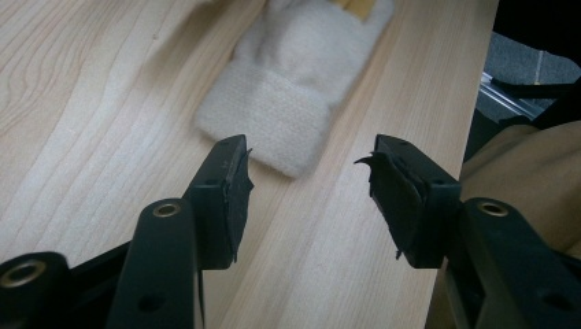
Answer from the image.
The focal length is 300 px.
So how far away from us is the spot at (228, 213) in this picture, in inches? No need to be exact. 3
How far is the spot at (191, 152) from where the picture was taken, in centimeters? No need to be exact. 18
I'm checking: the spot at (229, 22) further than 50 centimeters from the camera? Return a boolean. false
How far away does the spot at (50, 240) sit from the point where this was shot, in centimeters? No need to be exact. 15
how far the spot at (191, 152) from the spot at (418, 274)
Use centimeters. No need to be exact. 16
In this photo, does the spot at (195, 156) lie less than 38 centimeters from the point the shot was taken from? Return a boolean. true
